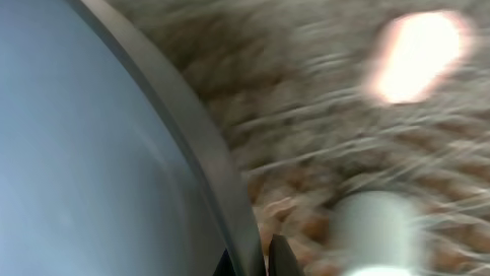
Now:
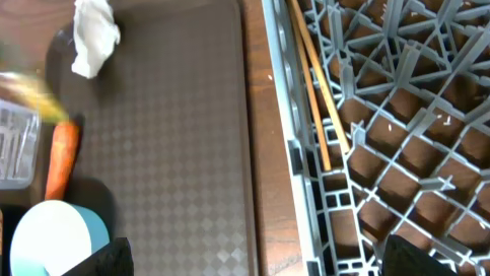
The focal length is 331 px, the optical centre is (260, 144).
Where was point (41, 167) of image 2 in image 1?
out of view
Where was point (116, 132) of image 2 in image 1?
out of view
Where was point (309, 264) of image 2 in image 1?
out of view
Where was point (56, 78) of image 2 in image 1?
out of view
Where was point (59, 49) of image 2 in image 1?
out of view
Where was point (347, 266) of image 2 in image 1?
out of view
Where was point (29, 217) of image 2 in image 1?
out of view
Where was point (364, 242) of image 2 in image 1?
out of view
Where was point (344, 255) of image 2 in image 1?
out of view
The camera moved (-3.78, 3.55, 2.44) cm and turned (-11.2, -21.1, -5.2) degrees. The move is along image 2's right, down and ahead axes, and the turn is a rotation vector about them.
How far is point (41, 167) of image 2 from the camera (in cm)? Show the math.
In image 1: out of view, so can't triangulate
Depth ≈ 45.8 cm
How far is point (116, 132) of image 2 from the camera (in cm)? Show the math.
In image 1: out of view, so can't triangulate
Depth ≈ 43.5 cm
